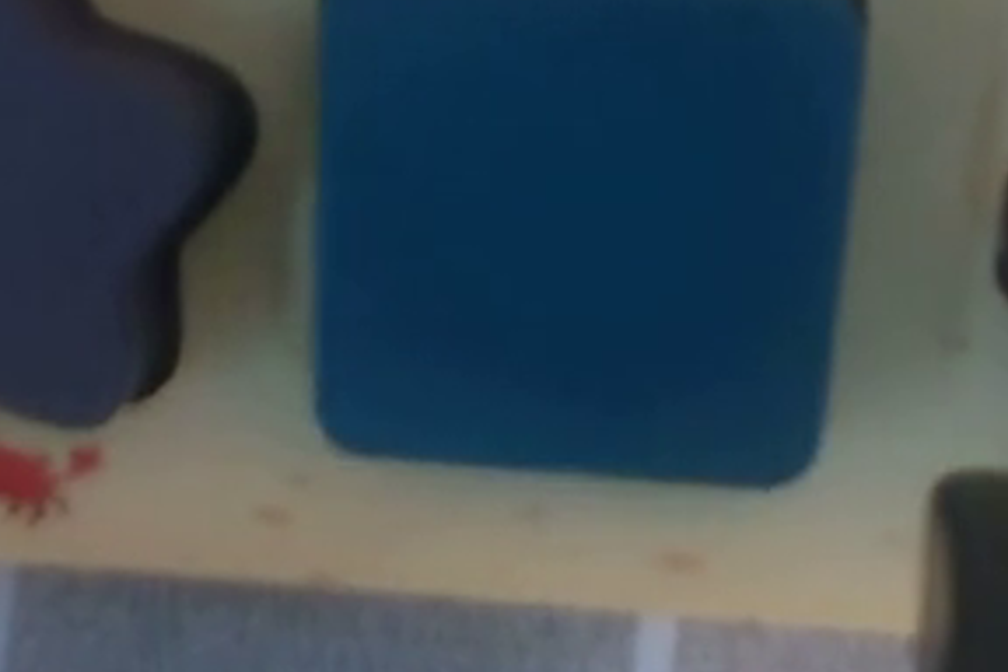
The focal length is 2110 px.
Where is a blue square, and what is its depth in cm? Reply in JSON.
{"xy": [589, 141], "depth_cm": 13.0}
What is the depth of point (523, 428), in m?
0.136
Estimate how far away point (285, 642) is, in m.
0.154
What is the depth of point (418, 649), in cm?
15.3
